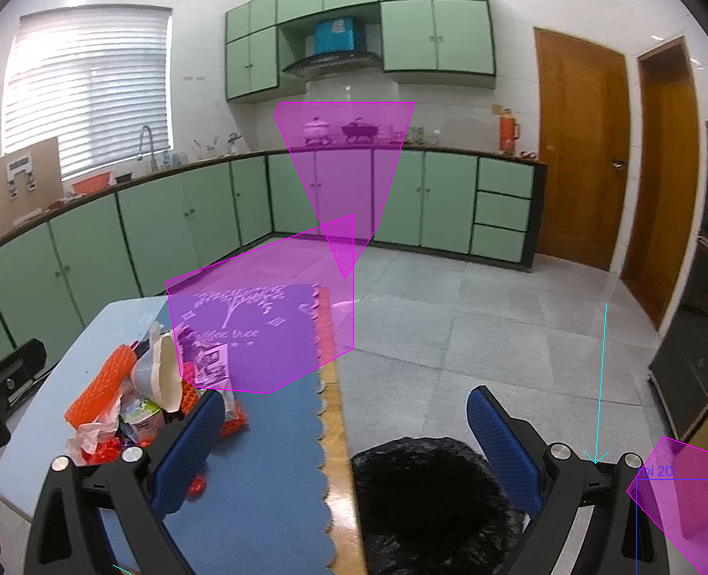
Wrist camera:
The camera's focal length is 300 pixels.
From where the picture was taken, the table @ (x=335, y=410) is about 13.3 inches away.
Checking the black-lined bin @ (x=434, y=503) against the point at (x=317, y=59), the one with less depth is the black-lined bin @ (x=434, y=503).
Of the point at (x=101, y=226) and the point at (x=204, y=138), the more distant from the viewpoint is the point at (x=204, y=138).
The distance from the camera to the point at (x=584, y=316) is 53.2 inches.
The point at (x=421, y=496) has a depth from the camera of 19.7 inches.
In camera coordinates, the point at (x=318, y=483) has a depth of 9.4 inches.
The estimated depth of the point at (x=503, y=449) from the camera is 3.1 inches.
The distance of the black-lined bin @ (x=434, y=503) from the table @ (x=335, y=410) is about 15.0 inches.
